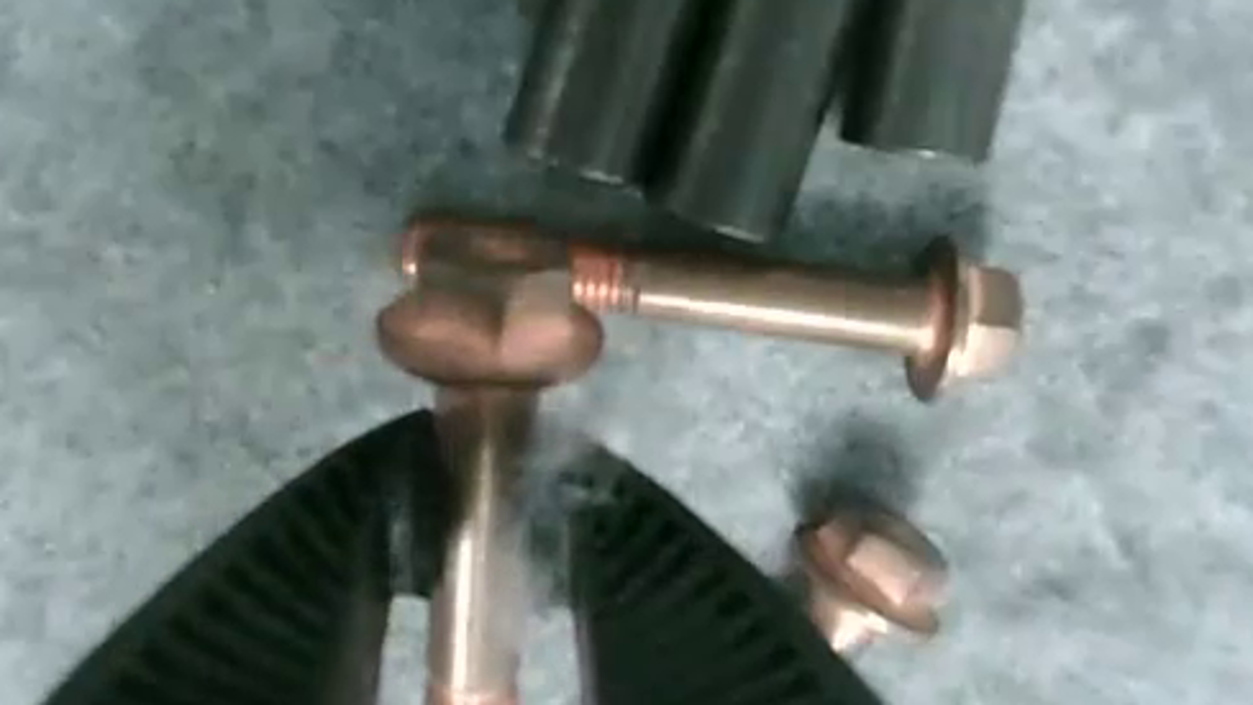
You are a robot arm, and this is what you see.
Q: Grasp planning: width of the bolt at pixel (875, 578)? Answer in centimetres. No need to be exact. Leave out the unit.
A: 2
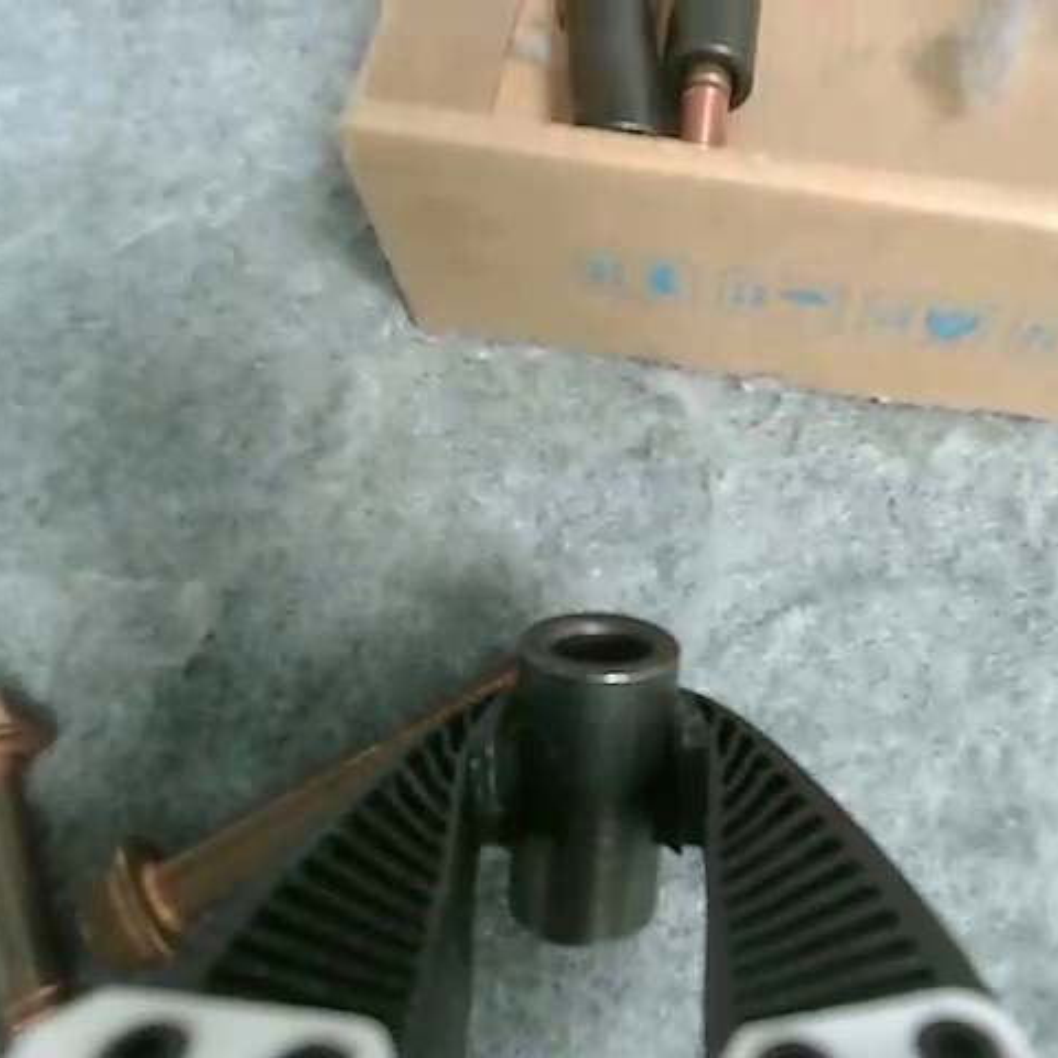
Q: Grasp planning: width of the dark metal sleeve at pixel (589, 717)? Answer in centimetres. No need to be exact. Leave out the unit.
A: 2
